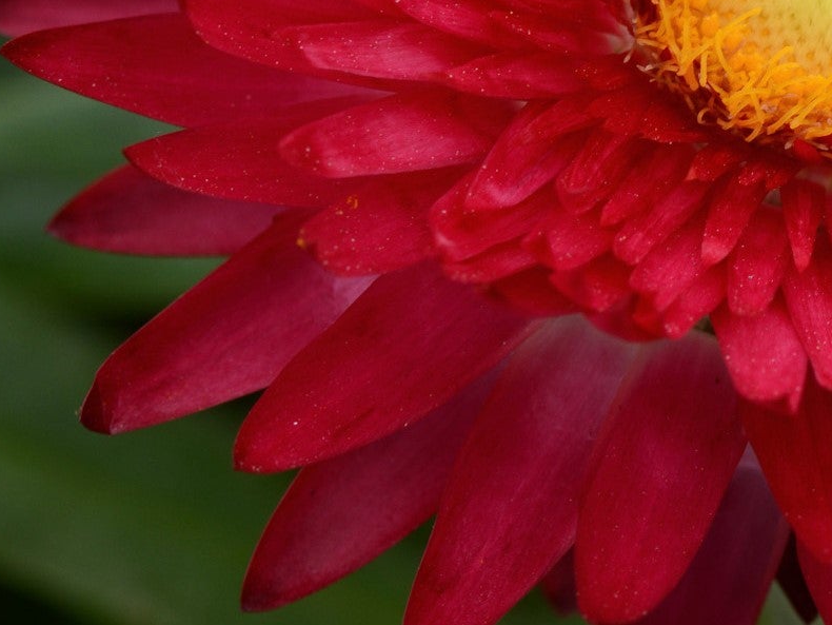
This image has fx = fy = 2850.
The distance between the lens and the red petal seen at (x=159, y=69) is 96mm.
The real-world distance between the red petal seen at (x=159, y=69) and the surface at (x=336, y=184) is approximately 8mm.
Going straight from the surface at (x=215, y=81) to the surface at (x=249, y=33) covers 4mm.
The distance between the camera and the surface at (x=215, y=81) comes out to 97mm.
